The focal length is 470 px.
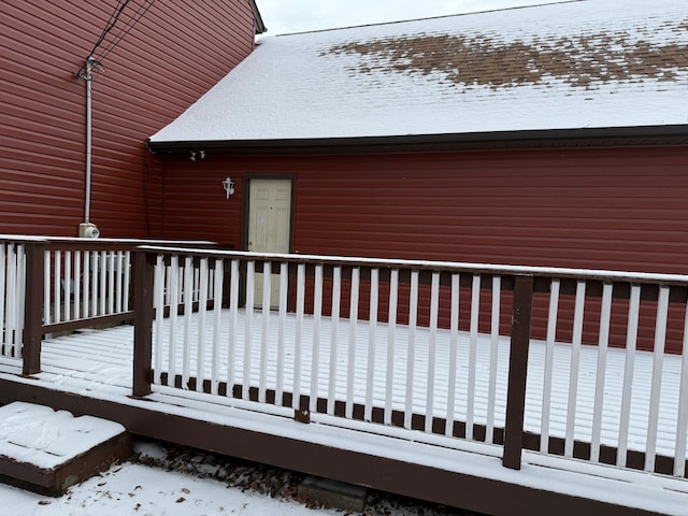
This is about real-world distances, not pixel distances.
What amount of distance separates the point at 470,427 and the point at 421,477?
1.18 ft

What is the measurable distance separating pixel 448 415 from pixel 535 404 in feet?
3.49

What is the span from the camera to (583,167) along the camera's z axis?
5.49 meters

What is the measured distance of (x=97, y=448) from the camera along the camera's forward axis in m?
2.83

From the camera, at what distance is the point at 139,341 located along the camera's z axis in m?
3.11

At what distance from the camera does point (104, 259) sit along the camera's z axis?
198 inches

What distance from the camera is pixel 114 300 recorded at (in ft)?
19.0

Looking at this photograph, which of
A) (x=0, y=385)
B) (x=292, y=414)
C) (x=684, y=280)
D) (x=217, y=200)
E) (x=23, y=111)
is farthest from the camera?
(x=217, y=200)

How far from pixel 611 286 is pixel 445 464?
1169 mm

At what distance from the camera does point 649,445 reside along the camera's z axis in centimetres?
211

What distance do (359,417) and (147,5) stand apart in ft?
22.6

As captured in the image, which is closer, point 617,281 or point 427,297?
point 617,281

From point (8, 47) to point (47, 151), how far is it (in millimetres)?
1114

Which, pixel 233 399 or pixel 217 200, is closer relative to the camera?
pixel 233 399

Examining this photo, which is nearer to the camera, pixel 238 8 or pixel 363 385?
pixel 363 385

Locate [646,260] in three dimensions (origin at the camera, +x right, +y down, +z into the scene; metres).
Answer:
(3.39, 0.03, 5.31)

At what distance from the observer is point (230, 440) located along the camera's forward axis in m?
2.82

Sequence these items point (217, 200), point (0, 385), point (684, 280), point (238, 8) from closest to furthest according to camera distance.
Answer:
point (684, 280), point (0, 385), point (217, 200), point (238, 8)

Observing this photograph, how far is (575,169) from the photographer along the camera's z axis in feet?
18.1

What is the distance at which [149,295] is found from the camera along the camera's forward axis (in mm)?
3072

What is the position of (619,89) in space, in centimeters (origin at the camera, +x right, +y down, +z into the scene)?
(338, -206, 581)

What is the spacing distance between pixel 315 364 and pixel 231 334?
23.7 inches

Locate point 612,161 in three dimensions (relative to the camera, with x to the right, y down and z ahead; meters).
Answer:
(3.05, -1.09, 5.38)
